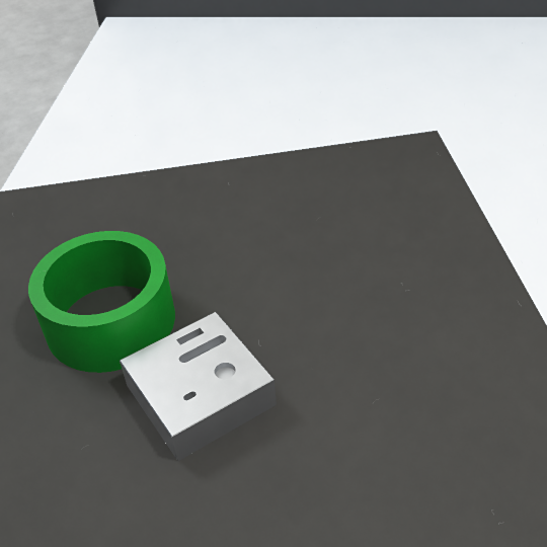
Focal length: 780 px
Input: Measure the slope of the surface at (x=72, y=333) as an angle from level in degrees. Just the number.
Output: 90
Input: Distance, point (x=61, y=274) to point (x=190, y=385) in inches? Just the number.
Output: 6
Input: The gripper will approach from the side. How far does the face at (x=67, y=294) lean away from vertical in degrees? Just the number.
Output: 0
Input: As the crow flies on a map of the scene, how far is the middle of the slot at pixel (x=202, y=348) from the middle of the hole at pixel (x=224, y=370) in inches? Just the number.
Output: 1
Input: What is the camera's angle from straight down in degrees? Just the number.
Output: 46
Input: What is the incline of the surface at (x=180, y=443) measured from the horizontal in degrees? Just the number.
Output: 90
